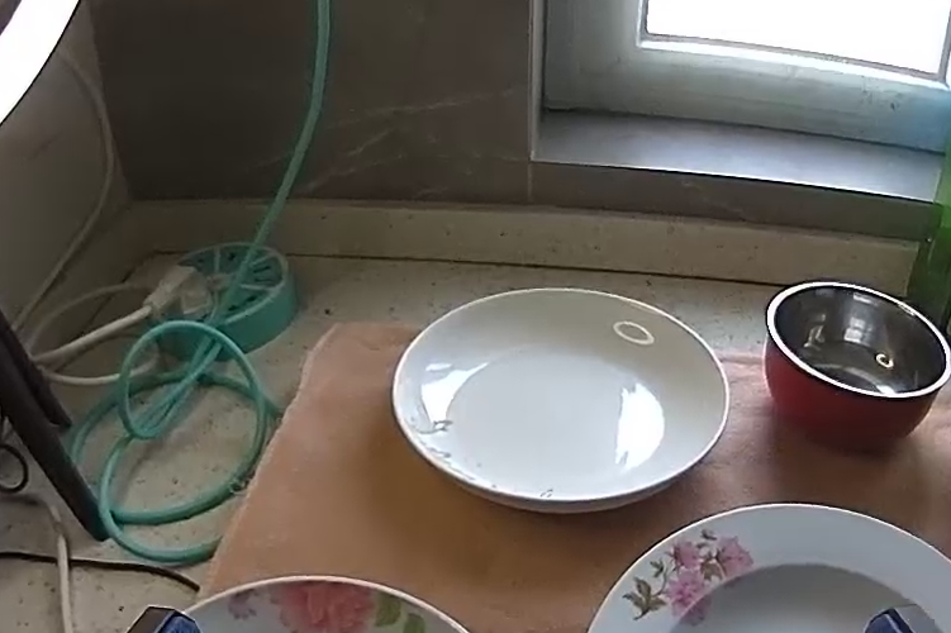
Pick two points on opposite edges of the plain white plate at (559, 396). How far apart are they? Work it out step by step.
Real span ≈ 18.3 cm
Edge pixels: (391, 401), (730, 401)
Apparent span = 730 - 391 = 339 px
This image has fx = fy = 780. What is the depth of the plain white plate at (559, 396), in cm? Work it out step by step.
Distance = focal length · real span / apparent span = 780 · 18.3 / 339 = 42.1 cm
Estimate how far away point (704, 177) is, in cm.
57.4
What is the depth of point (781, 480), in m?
0.405
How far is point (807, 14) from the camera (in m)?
0.615
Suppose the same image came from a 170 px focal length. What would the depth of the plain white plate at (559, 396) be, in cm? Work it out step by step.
Distance = focal length · real span / apparent span = 170 · 18.3 / 339 = 9.2 cm
